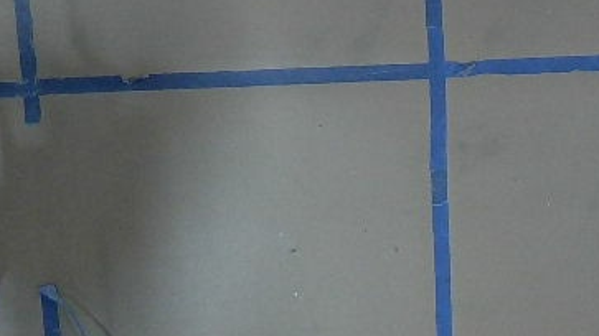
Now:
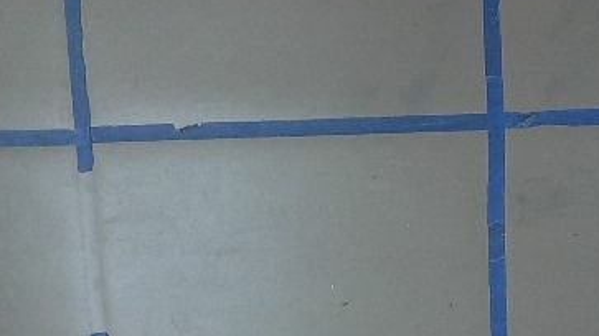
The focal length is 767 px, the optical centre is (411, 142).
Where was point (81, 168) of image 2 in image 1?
[28, 120]
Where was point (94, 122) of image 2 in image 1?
[42, 75]
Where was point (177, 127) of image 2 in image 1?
[125, 79]
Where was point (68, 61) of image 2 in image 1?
[14, 14]
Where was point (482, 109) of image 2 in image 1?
[424, 59]
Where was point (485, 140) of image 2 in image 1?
[427, 89]
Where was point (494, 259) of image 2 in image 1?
[437, 204]
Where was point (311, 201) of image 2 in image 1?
[258, 150]
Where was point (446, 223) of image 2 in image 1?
[390, 170]
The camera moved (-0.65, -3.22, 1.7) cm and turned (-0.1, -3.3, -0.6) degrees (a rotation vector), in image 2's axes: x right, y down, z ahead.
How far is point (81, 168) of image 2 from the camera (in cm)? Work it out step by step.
Match in image 1: (28, 120)
Lens distortion: small
Without the rotation = (28, 120) rotated by (0.1, 3.3, 0.6) degrees = (82, 116)
Shift in y = 116 - 168 = -52 px
Pixels from centre = 116 - 142 = -26 px
Depth = (focal length * move down - pixels from centre * move ahead) / shift = (767 * (-3.22) - (-26) * 1.7) / (-52) = (-2469.74 - (-44.2)) / (-52) = -2425.54 / (-52) = 46.6 cm
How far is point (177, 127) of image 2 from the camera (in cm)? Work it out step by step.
Match in image 1: (125, 79)
Lens distortion: small
Without the rotation = (125, 79) rotated by (0.1, 3.3, 0.6) degrees = (175, 76)
Shift in y = 76 - 127 = -51 px
Pixels from centre = 76 - 142 = -66 px
Depth = (focal length * move down - pixels from centre * move ahead) / shift = (767 * (-3.22) - (-66) * 1.7) / (-51) = (-2469.74 - (-112.2)) / (-51) = -2357.54 / (-51) = 46.2 cm
